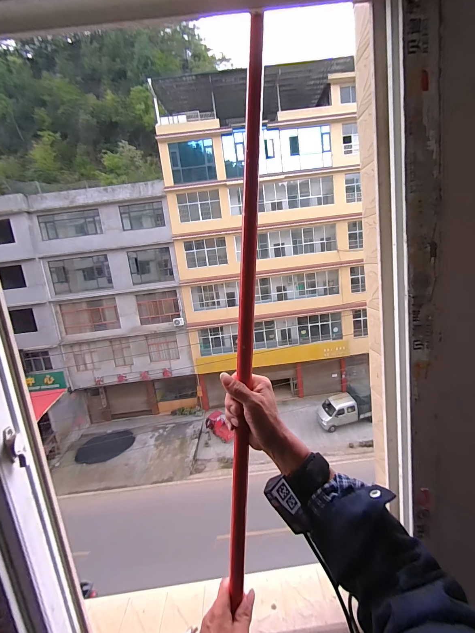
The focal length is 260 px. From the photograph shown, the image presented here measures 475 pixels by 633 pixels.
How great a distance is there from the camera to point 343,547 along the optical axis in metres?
0.326

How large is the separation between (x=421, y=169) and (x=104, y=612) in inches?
44.77

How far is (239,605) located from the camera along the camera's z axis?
0.438 metres

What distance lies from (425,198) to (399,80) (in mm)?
155

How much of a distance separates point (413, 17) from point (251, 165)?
0.259 m

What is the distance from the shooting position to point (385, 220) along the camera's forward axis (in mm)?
391

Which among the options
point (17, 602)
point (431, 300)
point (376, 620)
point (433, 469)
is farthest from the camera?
point (17, 602)

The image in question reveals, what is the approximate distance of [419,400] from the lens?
39.7 centimetres

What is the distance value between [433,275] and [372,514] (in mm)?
319

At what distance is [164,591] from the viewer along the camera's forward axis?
0.734 meters

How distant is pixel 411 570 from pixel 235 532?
0.815 feet

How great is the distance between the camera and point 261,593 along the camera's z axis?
68.4cm

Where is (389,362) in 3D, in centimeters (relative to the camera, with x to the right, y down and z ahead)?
(26.3, 7.6, 44.2)

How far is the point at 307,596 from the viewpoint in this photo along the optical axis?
66.6cm

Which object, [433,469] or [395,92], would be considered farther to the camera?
[433,469]

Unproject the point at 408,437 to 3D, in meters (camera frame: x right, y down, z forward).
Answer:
(0.278, 0.191, 0.420)

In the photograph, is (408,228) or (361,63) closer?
(408,228)

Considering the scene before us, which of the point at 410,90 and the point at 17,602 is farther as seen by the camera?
the point at 17,602

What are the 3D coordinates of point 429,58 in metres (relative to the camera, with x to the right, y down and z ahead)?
(0.243, -0.328, 0.301)

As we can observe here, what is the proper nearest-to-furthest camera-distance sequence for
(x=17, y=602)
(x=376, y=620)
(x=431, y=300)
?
(x=376, y=620) < (x=431, y=300) < (x=17, y=602)

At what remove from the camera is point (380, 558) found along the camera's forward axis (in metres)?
0.300

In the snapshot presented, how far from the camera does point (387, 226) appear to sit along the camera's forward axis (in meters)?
0.389

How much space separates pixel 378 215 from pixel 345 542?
1.496 feet
